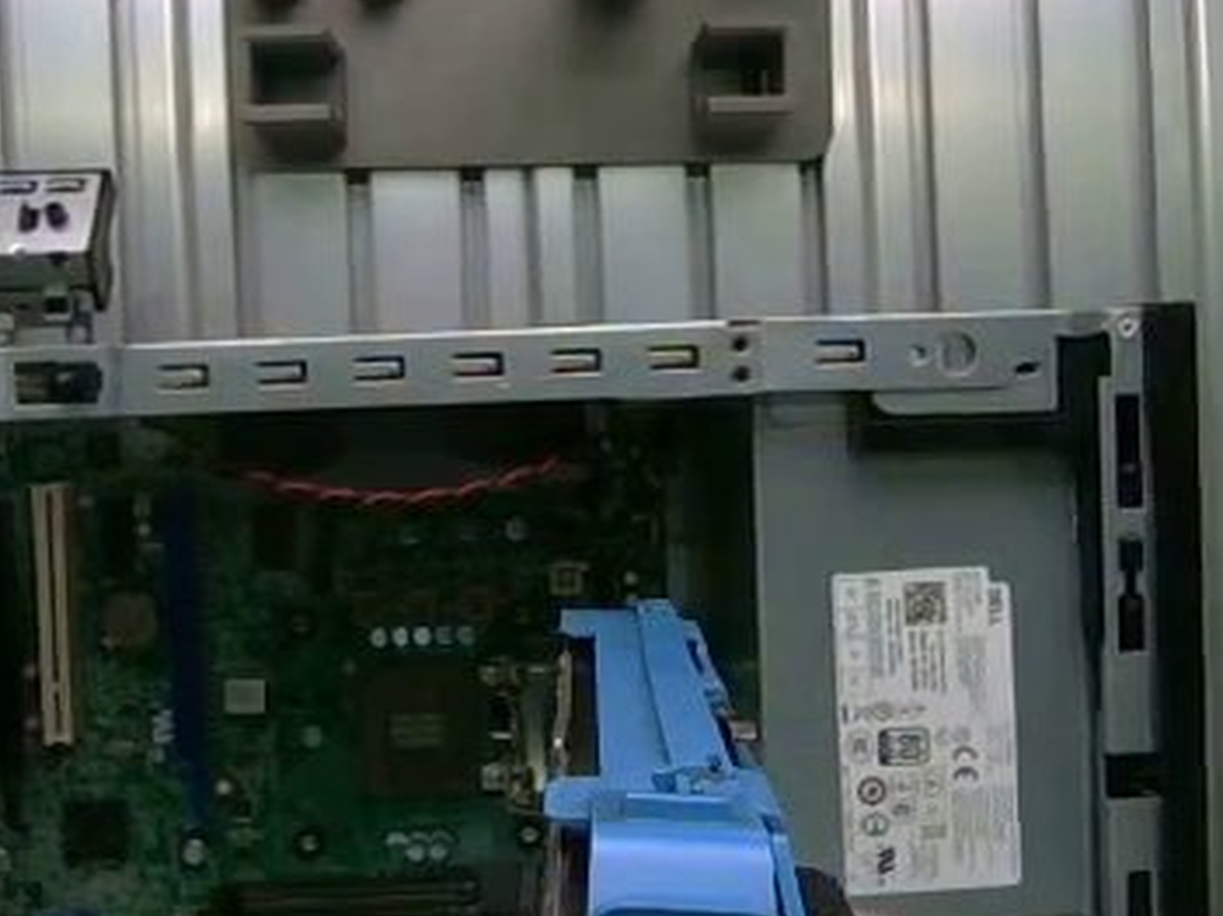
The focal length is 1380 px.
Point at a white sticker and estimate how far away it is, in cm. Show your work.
Pixel: (925, 635)
Edge pixels: (920, 573), (933, 889)
Size in pixels = sqrt((933 - 920)^2 + (889 - 573)^2) = 316 px
Actual size ≈ 7.6 cm
Depth = focal length * actual size / size in pixels = 1380 * 7.6 / 316 = 33.2 cm
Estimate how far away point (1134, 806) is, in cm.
31.9
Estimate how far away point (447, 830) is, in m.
0.468
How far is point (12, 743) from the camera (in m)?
0.460
